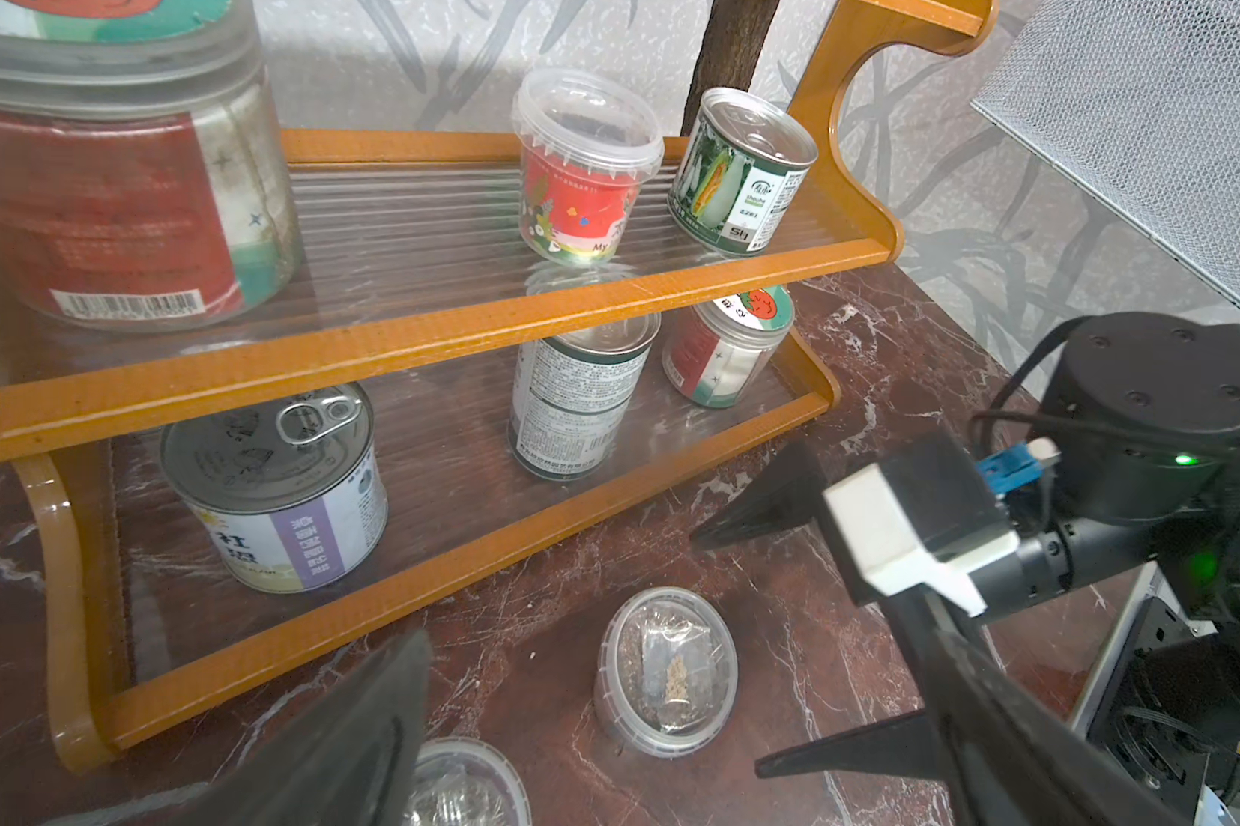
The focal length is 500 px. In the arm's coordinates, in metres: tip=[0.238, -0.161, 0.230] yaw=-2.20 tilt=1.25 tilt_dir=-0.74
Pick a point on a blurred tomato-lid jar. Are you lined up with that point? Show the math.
Blurred tomato-lid jar: at (109, 162)
Spot straight below the gripper: (524, 799)
Offset right in the picture ≈ -0.153 m
Offset up in the picture ≈ 0.098 m
Picture right, in the arm's axes = (cos(yaw), sin(yaw)) = (cos(-2.20), sin(-2.20)) = (-0.589, -0.808)
Picture up, in the arm's axes = (-sin(yaw), cos(yaw)) = (0.808, -0.589)
Move = offset right * picture right + offset up * picture up = -0.153 * (-0.589, -0.808) + 0.098 * (0.808, -0.589) = (0.169, 0.066) m
Target = tip + move = (0.238, -0.161) + (0.169, 0.066) = (0.407, -0.095) m
Length of the move = sqrt(0.169^2 + 0.066^2) = 0.181 m
Lined up (within 0.02 m)? 0.181 >= 0.02, so no
